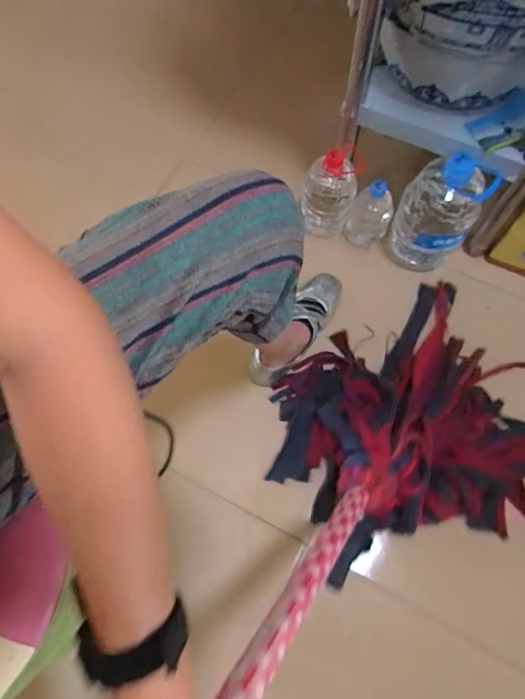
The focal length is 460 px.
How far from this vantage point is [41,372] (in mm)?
240

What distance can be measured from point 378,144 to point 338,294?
1.276ft

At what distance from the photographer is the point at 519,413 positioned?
841 millimetres

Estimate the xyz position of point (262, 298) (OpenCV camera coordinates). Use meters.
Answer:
(0.000, -0.045, 0.415)

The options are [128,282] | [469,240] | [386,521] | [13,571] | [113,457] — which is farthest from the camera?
[469,240]

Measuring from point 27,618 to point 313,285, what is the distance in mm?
684

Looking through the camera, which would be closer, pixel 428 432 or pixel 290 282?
pixel 290 282

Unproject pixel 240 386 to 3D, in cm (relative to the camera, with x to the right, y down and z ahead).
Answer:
(-4.2, 7.1, 87.8)

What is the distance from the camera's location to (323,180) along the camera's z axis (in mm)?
906

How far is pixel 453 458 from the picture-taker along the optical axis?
2.552ft

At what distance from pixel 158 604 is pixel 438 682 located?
67.6 centimetres

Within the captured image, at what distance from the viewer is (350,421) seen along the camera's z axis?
79.0cm

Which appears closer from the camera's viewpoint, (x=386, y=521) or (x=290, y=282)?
(x=290, y=282)

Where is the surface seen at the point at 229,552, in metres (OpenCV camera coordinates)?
(-0.054, 0.332, 0.756)

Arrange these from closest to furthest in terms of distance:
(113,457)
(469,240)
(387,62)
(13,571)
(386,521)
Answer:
1. (113,457)
2. (13,571)
3. (386,521)
4. (387,62)
5. (469,240)

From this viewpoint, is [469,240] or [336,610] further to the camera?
[469,240]

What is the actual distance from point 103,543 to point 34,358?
11.4 centimetres

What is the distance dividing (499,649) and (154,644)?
2.214 feet

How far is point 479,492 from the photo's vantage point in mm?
756

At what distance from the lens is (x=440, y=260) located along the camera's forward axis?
973mm

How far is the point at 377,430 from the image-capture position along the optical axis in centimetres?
76.6

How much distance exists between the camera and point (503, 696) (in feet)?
2.276

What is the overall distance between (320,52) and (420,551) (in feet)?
3.915
